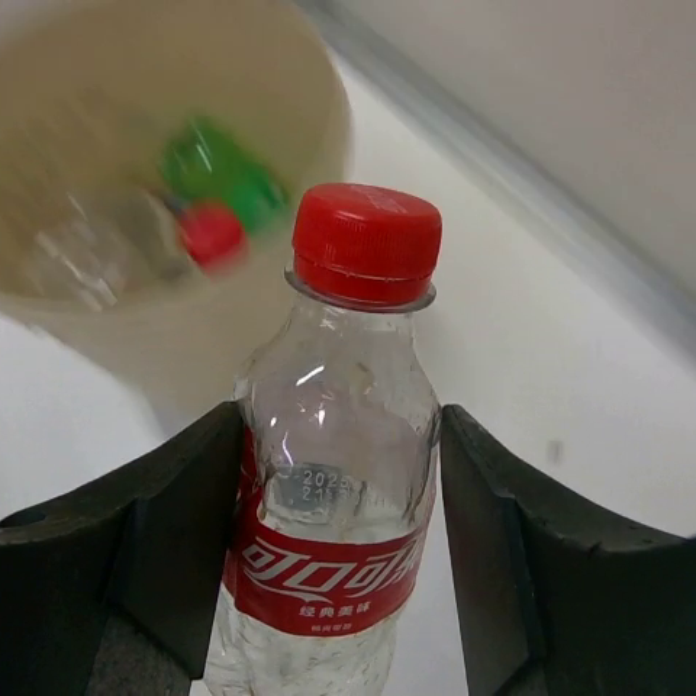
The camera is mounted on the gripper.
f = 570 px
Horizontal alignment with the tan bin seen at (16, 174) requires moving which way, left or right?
left
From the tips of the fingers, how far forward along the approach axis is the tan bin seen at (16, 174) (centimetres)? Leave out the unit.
24.5
